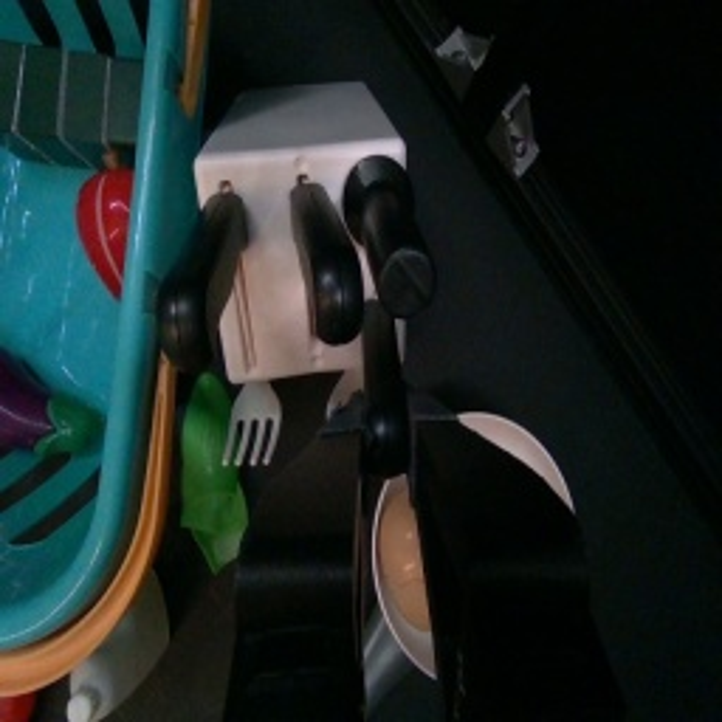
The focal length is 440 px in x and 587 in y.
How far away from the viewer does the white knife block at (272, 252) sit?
15.8cm
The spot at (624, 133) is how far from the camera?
22.4cm
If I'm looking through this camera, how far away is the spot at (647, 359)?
28.1cm
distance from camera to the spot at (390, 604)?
24.0cm
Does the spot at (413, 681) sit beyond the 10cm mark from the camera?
yes
